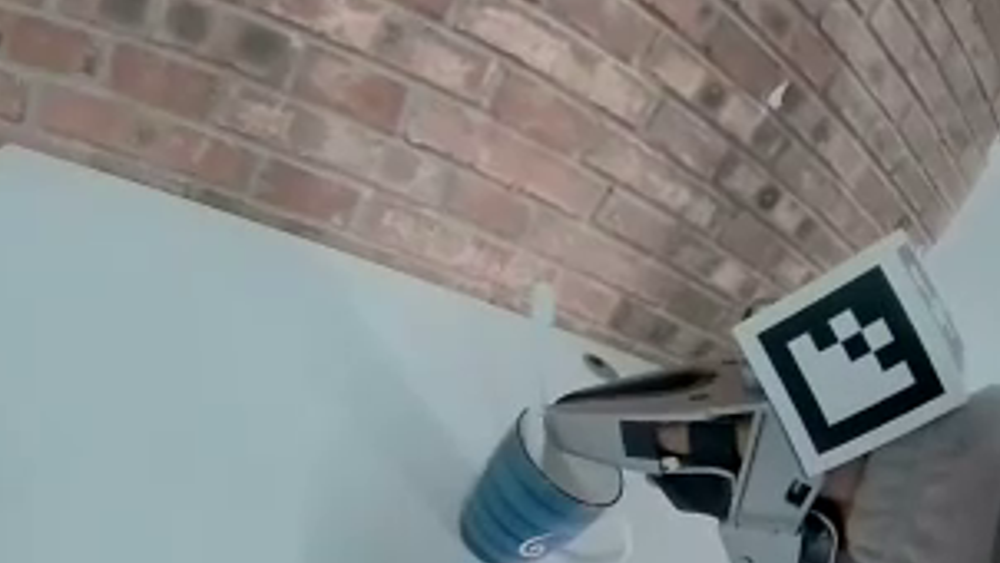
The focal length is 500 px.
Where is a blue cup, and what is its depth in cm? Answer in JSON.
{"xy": [534, 501], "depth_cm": 26.2}
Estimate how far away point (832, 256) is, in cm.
66.8
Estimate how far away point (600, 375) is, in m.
0.614
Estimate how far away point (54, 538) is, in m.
0.198
